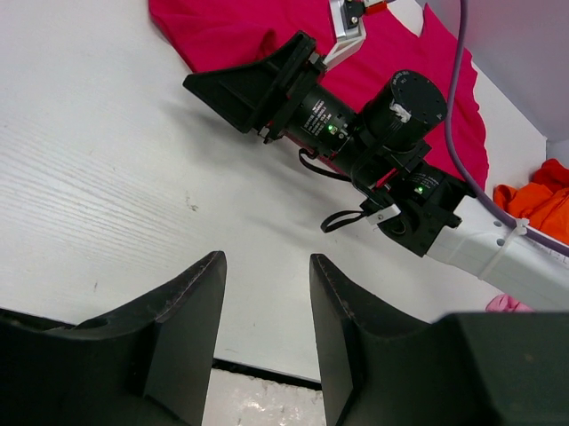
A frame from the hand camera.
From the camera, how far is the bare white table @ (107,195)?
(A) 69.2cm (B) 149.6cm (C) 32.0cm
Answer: C
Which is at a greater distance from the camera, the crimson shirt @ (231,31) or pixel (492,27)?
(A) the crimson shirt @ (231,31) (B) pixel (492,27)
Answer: B
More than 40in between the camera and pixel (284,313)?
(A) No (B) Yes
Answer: A
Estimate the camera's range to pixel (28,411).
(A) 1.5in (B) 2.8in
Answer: A
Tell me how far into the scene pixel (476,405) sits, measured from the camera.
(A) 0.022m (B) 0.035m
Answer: B
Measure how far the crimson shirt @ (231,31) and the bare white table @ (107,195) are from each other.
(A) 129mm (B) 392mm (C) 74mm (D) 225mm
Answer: D
